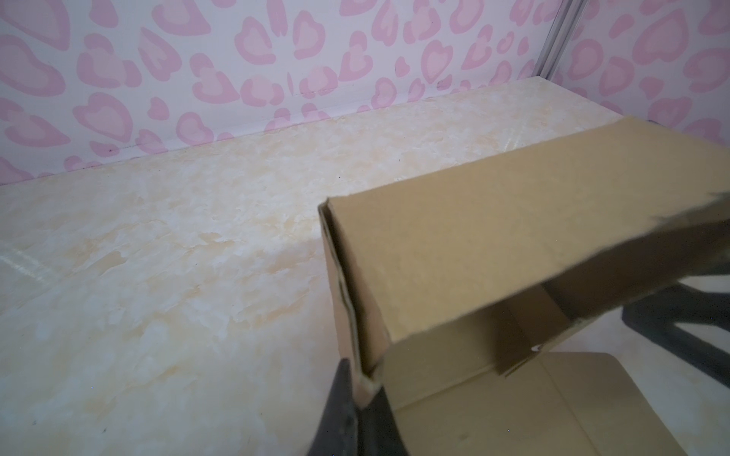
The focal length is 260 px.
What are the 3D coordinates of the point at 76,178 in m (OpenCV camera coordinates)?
(-0.449, -0.075, 0.410)

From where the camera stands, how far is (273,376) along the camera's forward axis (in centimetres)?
21.8

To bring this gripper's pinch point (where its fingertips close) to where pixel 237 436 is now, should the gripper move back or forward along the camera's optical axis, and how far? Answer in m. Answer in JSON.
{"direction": "forward", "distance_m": 0.099}

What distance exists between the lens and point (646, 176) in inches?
3.84

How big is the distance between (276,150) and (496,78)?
0.542 meters

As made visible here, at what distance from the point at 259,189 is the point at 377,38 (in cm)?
34.3

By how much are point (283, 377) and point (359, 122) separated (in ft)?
1.362

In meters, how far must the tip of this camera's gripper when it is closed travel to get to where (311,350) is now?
0.151

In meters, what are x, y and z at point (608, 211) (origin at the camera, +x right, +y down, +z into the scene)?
(0.086, -0.005, 0.087)

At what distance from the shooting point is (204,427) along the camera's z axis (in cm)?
19.8

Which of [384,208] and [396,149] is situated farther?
[396,149]

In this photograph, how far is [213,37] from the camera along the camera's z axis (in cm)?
39.8

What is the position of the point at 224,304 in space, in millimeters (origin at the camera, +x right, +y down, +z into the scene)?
(-135, 74, 262)

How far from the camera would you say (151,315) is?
25.7cm

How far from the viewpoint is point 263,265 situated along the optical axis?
29.0 cm

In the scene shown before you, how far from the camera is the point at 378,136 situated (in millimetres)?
455

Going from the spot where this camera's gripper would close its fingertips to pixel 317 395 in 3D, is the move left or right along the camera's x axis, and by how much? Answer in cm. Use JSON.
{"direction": "left", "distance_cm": 3.0}

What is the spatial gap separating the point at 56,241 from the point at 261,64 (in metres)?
0.374

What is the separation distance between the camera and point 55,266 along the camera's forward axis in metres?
0.300

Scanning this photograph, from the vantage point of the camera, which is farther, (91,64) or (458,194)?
(91,64)

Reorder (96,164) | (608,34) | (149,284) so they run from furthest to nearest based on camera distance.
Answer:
1. (608,34)
2. (96,164)
3. (149,284)

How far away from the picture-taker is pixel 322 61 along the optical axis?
1.531ft

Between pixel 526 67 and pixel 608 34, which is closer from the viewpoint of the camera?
pixel 608 34

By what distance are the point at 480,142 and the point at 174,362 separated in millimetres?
493

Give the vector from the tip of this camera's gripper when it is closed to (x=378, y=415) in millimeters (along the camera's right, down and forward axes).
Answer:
(7, -5, -28)

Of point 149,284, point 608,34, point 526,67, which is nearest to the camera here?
point 149,284

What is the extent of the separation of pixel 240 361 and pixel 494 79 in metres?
0.725
